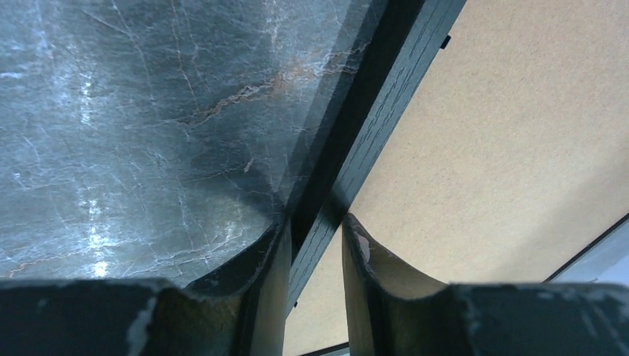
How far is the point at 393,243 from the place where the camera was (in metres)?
0.19

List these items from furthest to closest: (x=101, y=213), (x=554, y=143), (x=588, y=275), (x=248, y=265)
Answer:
(x=588, y=275), (x=554, y=143), (x=101, y=213), (x=248, y=265)

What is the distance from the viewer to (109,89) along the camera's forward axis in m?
0.09

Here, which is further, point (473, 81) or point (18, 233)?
point (473, 81)

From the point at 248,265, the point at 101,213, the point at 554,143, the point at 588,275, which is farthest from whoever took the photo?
the point at 588,275

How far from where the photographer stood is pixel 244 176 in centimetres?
12.3

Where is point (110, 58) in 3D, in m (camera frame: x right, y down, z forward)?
(-0.053, -0.031, 0.080)

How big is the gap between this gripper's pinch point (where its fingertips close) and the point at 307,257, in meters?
0.02

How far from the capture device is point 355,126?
11.5 cm

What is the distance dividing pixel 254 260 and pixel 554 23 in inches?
5.64

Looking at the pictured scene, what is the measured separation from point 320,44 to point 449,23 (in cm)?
4.2

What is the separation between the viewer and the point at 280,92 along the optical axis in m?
0.10

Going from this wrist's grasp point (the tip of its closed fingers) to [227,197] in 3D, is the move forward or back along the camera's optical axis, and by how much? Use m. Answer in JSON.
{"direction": "back", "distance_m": 0.023}

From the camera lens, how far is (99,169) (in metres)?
0.10

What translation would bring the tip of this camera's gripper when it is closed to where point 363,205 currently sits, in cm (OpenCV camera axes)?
(2.3, -0.6, 0.3)

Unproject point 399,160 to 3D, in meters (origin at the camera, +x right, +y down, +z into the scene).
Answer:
(0.035, -0.008, 0.141)

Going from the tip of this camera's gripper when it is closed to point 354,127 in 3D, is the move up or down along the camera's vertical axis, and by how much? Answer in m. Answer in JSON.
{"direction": "up", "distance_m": 0.037}

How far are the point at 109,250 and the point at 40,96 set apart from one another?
0.06m

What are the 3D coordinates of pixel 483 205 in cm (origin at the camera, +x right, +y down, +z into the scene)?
(10.3, 1.6, 20.0)

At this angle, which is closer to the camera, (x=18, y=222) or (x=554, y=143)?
(x=18, y=222)

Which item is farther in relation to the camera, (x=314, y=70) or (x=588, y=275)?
(x=588, y=275)

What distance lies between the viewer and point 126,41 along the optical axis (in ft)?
0.26

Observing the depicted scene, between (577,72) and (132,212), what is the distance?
0.20 meters

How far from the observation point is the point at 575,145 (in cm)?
19.5

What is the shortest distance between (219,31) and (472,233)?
0.683 ft

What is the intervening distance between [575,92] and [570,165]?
7.5 cm

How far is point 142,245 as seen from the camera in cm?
12.6
